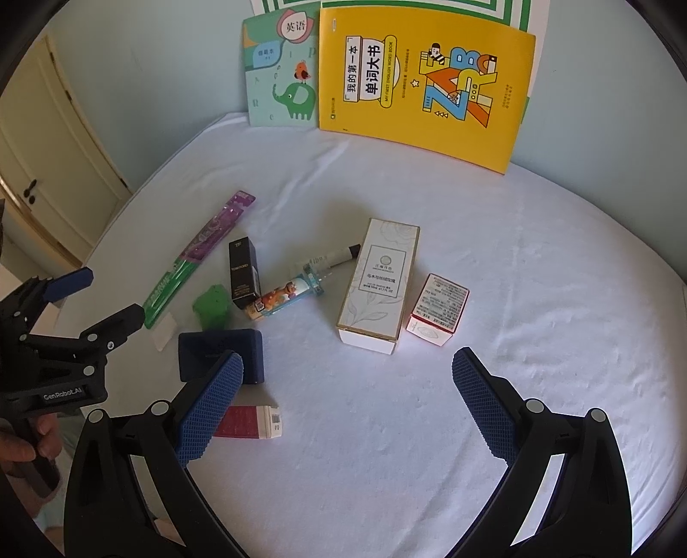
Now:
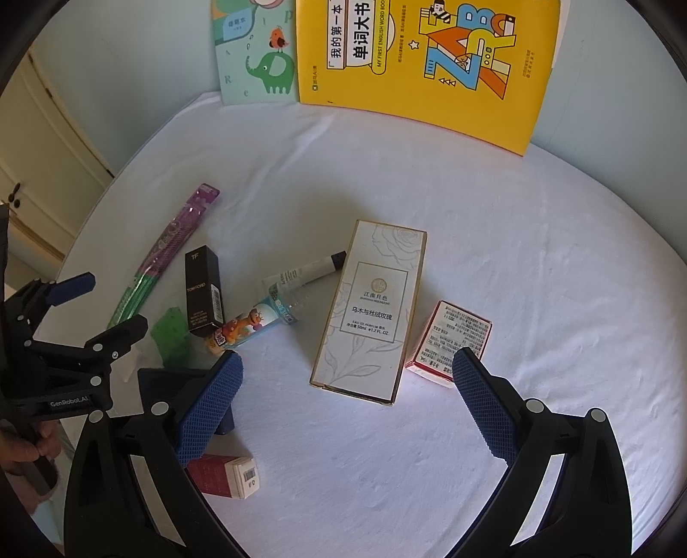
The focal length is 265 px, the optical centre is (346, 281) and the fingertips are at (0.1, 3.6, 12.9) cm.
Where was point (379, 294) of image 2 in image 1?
[386, 265]
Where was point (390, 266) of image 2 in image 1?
[393, 248]
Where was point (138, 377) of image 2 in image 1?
[178, 342]
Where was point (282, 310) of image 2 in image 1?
[313, 282]
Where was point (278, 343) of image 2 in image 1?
[306, 311]
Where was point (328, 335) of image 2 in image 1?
[350, 292]
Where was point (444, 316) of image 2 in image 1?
[433, 283]
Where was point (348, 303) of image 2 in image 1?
[364, 271]
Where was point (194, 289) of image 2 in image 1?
[238, 268]
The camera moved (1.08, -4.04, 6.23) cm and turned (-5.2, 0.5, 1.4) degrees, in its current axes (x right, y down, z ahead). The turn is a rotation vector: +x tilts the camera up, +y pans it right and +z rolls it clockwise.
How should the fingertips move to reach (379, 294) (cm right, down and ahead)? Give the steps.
In image 1: (386, 265)
Lens distortion: small
Corrected for the turn = (386, 265) rotated by (5.2, -0.5, -1.4) degrees = (383, 240)
Parallax in y = 240 - 294 = -54 px
Pixels from centre = 240 - 281 = -41 px
Depth = (focal length · move down - pixels from centre · move ahead) / parallax = (265 · (-4.04) - (-41) · 6.23) / (-54) = (-1070.6 - (-255.43)) / (-54) = -815.17 / (-54) = 15.1 cm
Right of the camera = (x - centre x) · depth / focal length = (379 - 346) · 15.1 / 265 = 1.9 cm
Down from the camera = (y - centre y) · depth / focal length = (294 - 281) · 15.1 / 265 = 0.7 cm
From the fingertips = (right, down, depth) - fingertips = (1.9, 0.7, 15.1) - (0.1, 3.6, 12.9) = (1.8, -2.9, 2.2) cm
If I closed now, would that point be between the fingertips? no
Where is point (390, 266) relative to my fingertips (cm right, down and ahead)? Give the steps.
In image 1: (393, 248)
Lens distortion: small
Corrected for the turn = (393, 248) rotated by (5.2, -0.5, -1.4) degrees = (390, 222)
Parallax in y = 222 - 266 = -44 px
Pixels from centre = 222 - 281 = -59 px
Depth = (focal length · move down - pixels from centre · move ahead) / parallax = (265 · (-4.04) - (-59) · 6.23) / (-44) = (-1070.6 - (-367.57)) / (-44) = -703.03 / (-44) = 16.0 cm
Right of the camera = (x - centre x) · depth / focal length = (390 - 346) · 16.0 / 265 = 2.7 cm
Down from the camera = (y - centre y) · depth / focal length = (266 - 281) · 16.0 / 265 = -0.9 cm
From the fingertips = (right, down, depth) - fingertips = (2.7, -0.9, 16.0) - (0.1, 3.6, 12.9) = (2.6, -4.5, 3.1) cm
If I closed now, would that point be between the fingertips? no
